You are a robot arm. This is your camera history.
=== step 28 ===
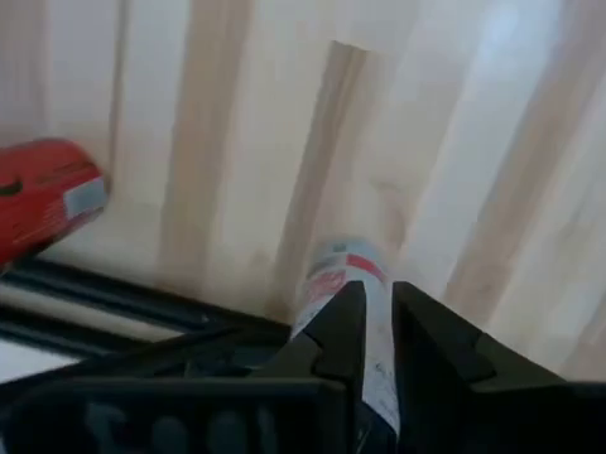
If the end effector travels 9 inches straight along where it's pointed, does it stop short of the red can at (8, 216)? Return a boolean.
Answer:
False
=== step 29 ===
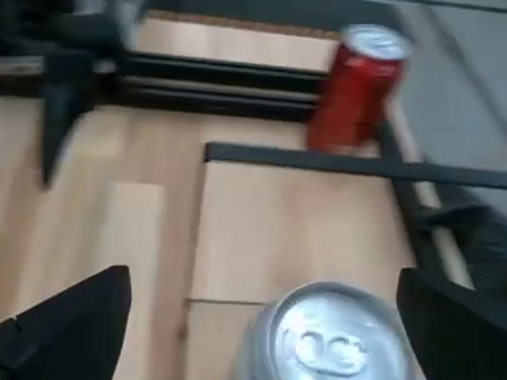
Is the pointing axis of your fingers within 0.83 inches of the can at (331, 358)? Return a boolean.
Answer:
False
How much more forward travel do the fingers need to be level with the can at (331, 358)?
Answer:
~1.0 inches
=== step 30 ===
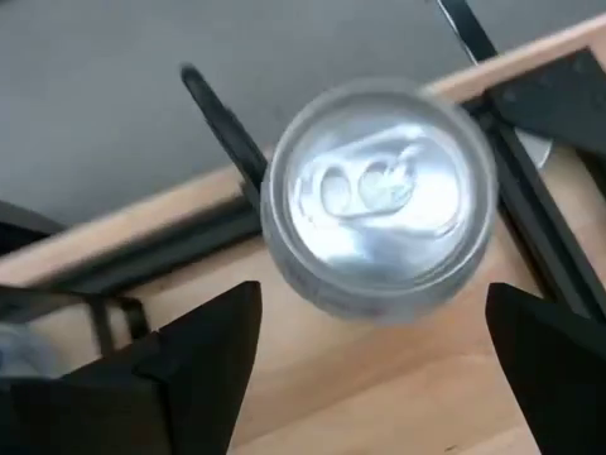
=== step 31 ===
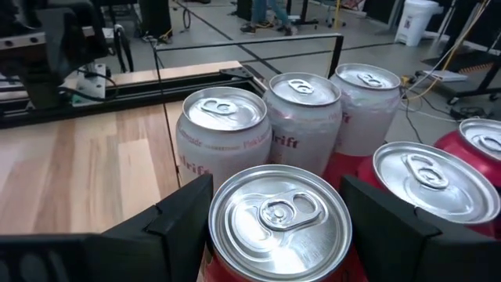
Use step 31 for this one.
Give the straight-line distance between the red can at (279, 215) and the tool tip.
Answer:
~0.8 inches
